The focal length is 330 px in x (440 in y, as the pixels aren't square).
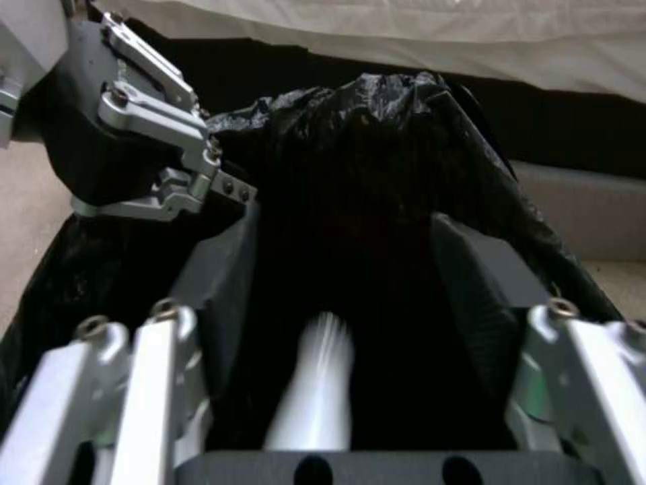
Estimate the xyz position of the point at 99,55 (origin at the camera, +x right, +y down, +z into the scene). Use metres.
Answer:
(-0.094, -0.059, 0.137)

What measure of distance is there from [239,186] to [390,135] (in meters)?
0.078

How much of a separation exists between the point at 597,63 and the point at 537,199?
0.222m

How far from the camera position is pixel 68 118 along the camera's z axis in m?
0.125

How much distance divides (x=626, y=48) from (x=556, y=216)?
10.66 inches

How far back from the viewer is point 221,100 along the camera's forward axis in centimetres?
71.5

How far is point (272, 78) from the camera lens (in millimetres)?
684

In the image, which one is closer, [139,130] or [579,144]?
[139,130]

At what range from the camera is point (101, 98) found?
0.123 meters

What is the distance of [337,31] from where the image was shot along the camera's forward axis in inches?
23.95

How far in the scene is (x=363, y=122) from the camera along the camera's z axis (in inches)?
5.96

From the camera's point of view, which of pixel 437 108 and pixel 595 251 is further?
pixel 595 251

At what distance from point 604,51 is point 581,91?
6.5cm

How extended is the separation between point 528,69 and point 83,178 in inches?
29.60

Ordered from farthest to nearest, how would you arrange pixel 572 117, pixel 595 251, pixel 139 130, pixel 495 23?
pixel 595 251
pixel 572 117
pixel 495 23
pixel 139 130

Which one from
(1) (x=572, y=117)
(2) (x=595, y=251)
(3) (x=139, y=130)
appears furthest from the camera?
(2) (x=595, y=251)

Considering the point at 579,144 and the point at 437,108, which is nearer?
the point at 437,108

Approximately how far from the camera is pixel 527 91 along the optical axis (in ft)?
2.224

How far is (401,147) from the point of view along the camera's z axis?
15.4 centimetres

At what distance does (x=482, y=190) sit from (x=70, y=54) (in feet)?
0.583

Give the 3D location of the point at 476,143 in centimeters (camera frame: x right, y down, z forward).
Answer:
(6.9, -3.4, 14.9)

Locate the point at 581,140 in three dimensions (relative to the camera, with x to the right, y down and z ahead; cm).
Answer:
(56.3, -17.1, 71.6)

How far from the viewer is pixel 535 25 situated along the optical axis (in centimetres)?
59.0
